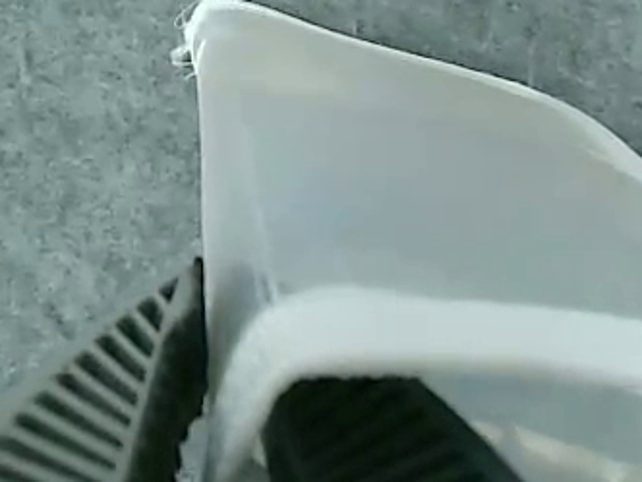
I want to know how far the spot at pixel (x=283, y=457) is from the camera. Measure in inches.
4.0 inches
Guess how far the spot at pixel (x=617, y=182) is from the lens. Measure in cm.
27.6 centimetres
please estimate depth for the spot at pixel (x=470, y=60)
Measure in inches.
11.2 inches
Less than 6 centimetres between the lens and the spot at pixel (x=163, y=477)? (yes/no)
no
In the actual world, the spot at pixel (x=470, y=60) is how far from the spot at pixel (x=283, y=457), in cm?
20.8 centimetres
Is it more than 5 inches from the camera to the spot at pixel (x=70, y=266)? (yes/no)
yes
